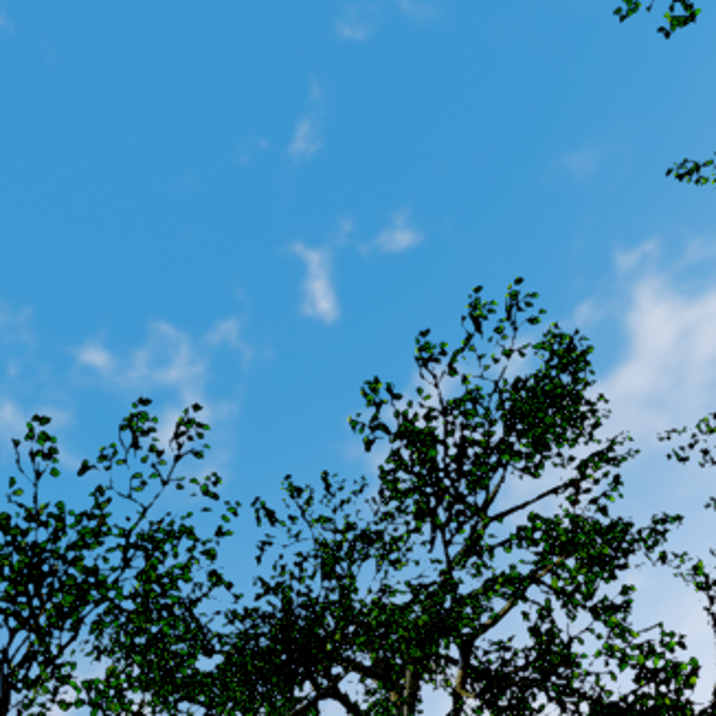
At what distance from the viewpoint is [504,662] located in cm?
3012

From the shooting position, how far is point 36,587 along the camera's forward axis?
7182 millimetres

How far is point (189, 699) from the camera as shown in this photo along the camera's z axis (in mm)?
24254

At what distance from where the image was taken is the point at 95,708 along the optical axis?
622 cm

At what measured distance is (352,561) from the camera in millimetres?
24457
